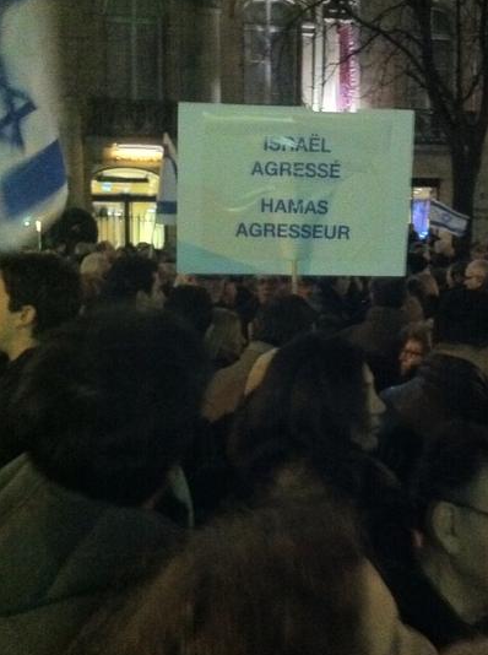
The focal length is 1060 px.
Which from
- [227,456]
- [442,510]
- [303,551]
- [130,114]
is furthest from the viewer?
[130,114]

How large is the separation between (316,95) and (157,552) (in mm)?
25112

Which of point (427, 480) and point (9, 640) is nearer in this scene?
point (9, 640)

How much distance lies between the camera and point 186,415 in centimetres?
194

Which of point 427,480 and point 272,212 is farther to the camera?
point 272,212

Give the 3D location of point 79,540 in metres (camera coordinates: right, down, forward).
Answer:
(-0.27, 0.34, 1.71)

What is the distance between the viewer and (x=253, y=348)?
13.8ft

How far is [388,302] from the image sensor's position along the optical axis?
5.66 meters

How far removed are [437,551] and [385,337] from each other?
3.09m

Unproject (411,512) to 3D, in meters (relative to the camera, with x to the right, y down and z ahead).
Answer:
(0.35, 0.39, 2.20)

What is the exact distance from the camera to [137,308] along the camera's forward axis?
2142mm

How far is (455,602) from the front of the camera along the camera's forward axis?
2.01m

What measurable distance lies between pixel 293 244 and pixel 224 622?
331 centimetres

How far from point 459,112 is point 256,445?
41.3 ft

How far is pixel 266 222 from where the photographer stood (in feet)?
14.4

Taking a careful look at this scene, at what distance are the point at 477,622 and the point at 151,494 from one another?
2.23 feet

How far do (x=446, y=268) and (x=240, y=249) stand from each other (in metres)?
6.80

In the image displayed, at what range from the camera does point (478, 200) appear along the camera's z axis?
2729 cm

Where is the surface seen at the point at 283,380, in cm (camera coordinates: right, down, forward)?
(10, 14, 274)

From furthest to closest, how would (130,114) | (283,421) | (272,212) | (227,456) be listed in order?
(130,114), (272,212), (227,456), (283,421)

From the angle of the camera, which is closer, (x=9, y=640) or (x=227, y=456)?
(x=9, y=640)

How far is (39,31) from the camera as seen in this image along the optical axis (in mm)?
4710

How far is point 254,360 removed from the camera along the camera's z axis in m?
4.13
